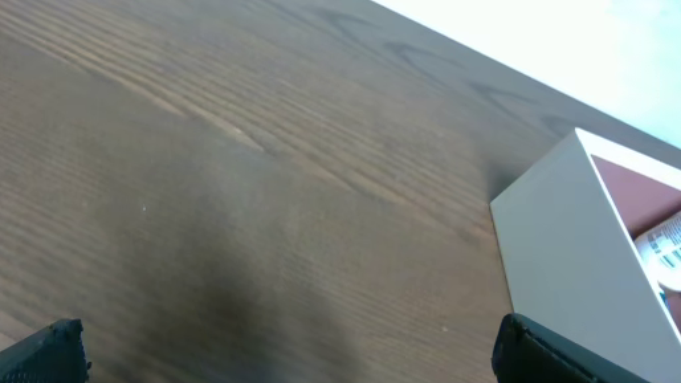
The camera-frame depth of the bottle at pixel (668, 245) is thirty-two centimetres.
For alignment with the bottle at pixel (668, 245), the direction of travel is right.
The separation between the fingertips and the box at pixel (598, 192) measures twenty-five centimetres.
